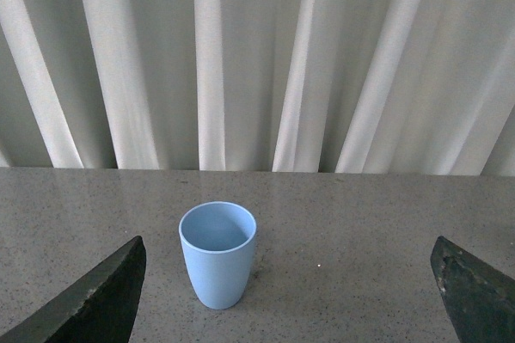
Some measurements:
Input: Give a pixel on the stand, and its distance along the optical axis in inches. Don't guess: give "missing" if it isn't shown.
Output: missing
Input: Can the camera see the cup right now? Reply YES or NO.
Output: YES.
